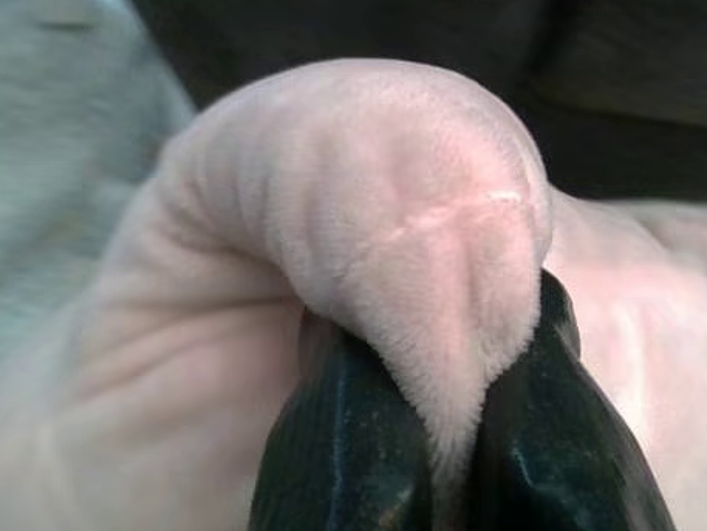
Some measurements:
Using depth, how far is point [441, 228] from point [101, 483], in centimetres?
9.7 cm
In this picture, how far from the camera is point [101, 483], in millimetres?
125 mm
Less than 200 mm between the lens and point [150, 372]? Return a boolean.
true
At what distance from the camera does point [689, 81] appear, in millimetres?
233 mm
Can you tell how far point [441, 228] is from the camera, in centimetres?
6.3 cm
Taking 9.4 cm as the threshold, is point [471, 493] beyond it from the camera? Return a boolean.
false
